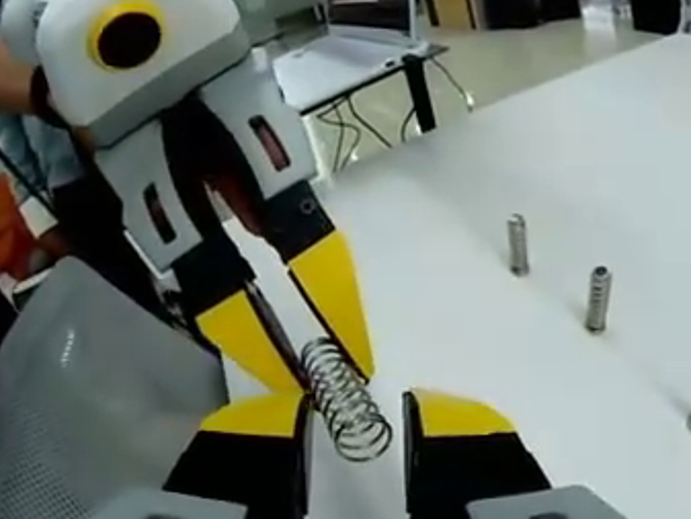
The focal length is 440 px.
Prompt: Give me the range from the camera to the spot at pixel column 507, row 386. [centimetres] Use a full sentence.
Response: The range from the camera to the spot at pixel column 507, row 386 is 28.0 cm.

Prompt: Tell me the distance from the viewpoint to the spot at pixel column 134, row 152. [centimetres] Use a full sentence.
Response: The spot at pixel column 134, row 152 is at a depth of 15.1 cm.

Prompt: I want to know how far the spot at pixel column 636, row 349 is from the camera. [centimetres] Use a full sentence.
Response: Measured from the camera, the spot at pixel column 636, row 349 is 25.7 cm away.

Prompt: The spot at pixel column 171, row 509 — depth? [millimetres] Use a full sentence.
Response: The distance from the camera to the spot at pixel column 171, row 509 is 60 mm.

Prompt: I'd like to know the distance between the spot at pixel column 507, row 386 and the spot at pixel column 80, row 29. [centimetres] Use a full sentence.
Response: The vector from the spot at pixel column 507, row 386 to the spot at pixel column 80, row 29 has a length of 30.8 cm.

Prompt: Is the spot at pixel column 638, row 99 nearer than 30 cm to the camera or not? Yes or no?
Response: no

